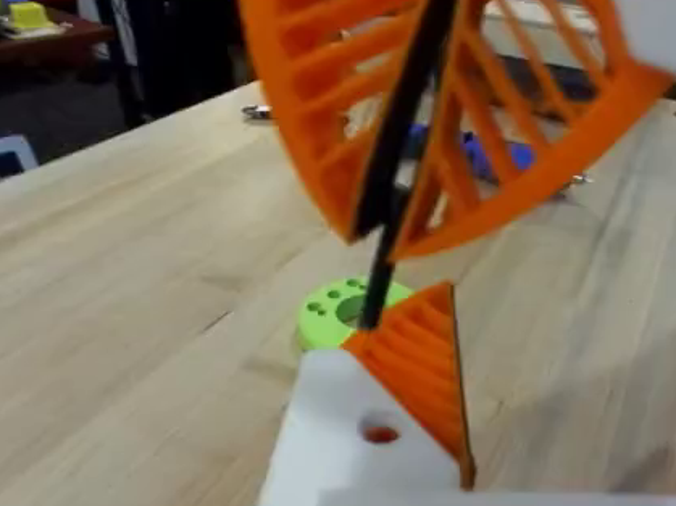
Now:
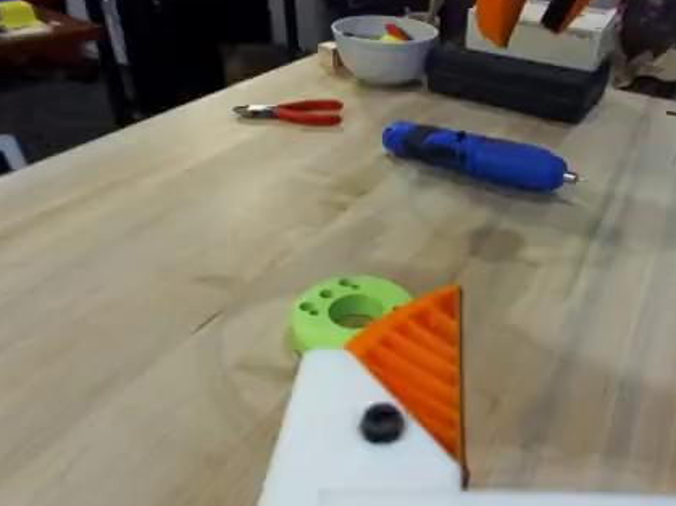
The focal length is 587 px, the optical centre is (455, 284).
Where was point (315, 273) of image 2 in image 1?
[323, 273]
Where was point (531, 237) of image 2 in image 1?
[537, 239]
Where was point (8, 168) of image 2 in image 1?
[20, 168]
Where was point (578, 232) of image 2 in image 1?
[585, 234]
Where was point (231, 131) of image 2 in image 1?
[241, 131]
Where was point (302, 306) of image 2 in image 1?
[310, 306]
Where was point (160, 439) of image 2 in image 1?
[169, 437]
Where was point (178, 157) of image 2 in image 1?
[187, 157]
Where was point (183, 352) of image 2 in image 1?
[192, 351]
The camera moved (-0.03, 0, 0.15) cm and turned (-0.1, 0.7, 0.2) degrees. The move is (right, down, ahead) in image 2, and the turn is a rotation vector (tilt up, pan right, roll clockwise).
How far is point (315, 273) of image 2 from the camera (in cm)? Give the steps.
In image 1: (323, 273)
Lens distortion: small
With the camera's turn undone = (323, 273) rotated by (0.1, -0.7, -0.2) degrees = (315, 272)
Disparity in y = 272 - 273 = -1 px, too small to triangulate
Depth ≈ 47.7 cm
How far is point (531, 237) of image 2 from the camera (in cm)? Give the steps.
In image 1: (537, 239)
Lens distortion: small
With the camera's turn undone = (537, 239) rotated by (0.1, -0.7, -0.2) degrees = (530, 238)
Disparity in x = 530 - 531 = -1 px, too small to triangulate
Depth ≈ 54.7 cm
